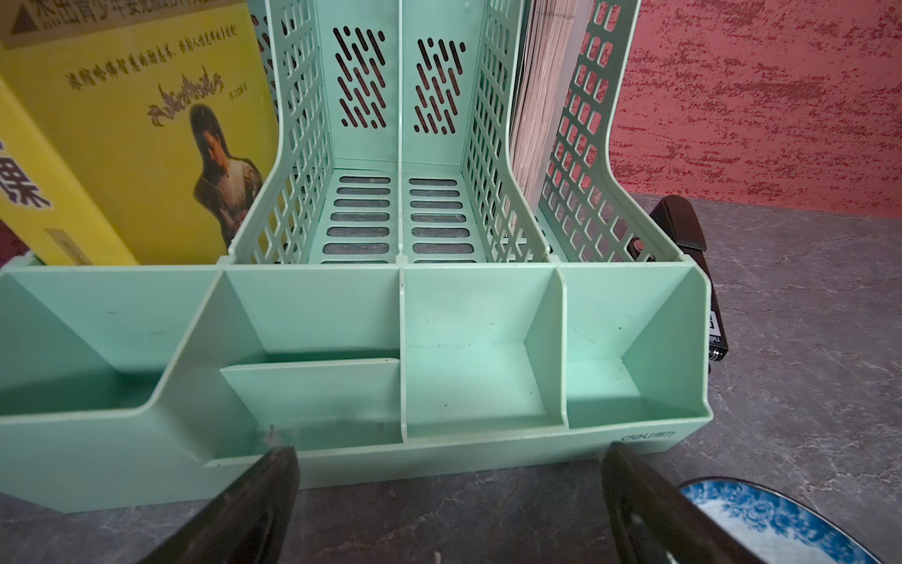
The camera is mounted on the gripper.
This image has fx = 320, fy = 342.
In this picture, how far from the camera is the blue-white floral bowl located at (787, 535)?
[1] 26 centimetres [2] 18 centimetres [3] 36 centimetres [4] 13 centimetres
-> [4] 13 centimetres
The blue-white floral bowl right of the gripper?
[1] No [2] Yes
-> [2] Yes
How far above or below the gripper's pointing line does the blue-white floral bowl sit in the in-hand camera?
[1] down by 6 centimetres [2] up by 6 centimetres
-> [1] down by 6 centimetres
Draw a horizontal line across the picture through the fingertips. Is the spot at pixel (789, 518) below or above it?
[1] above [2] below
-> [2] below
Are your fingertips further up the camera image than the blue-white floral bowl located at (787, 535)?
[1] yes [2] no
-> [1] yes
